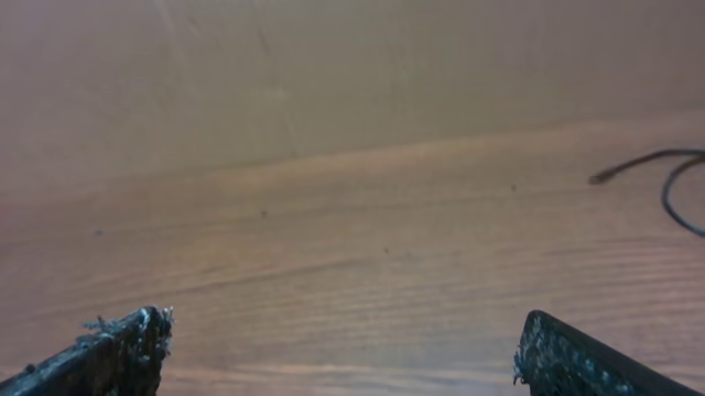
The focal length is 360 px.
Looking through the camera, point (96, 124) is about 62 centimetres away.
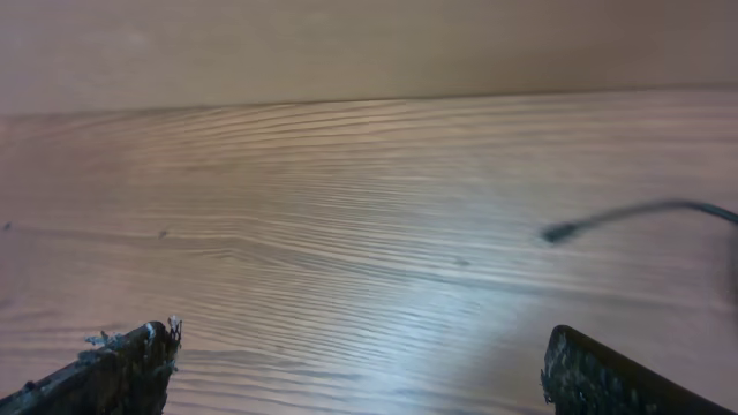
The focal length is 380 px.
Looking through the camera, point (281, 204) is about 38 centimetres away.
